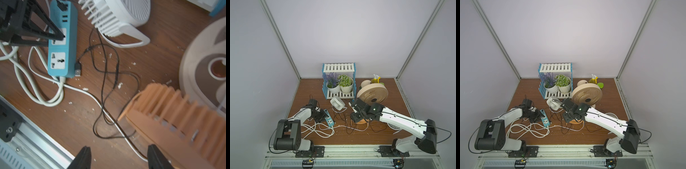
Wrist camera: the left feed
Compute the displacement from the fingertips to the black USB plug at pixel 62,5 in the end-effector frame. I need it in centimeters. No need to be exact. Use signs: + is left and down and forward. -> +11, -13, +23
